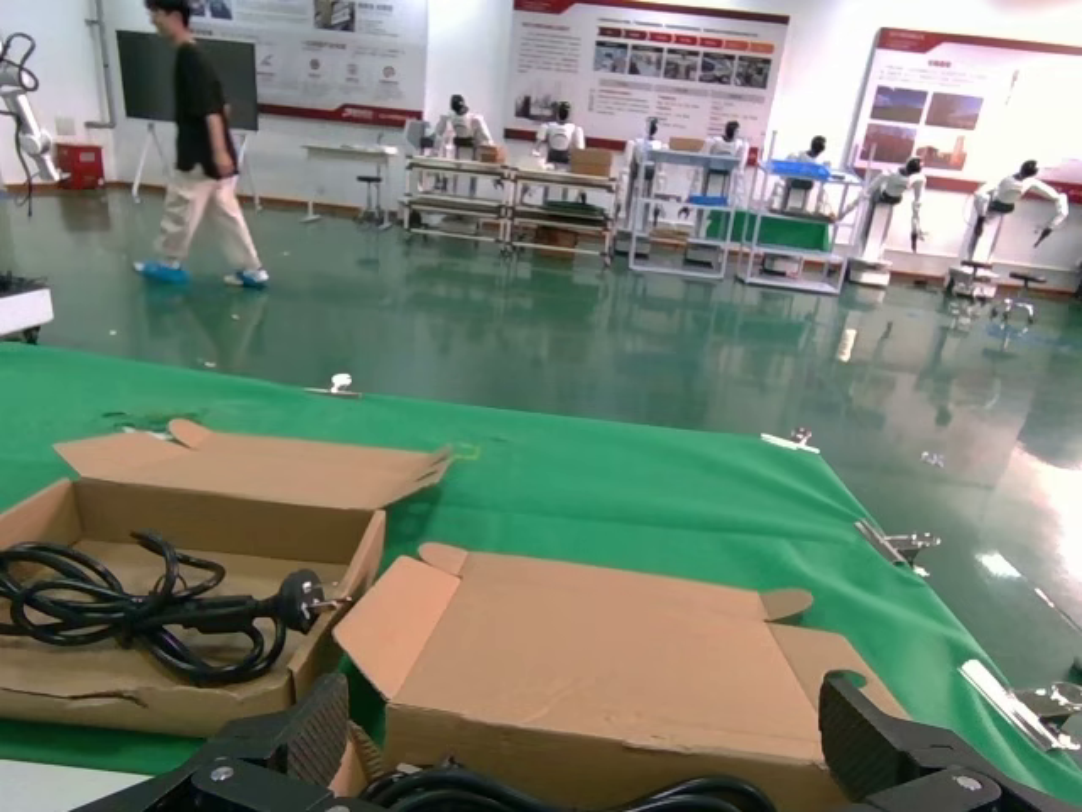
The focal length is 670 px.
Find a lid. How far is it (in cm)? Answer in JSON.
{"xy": [273, 469], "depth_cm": 60.4}
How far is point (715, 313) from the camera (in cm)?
538.1
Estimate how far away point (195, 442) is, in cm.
69.3
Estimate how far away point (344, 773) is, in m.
0.299
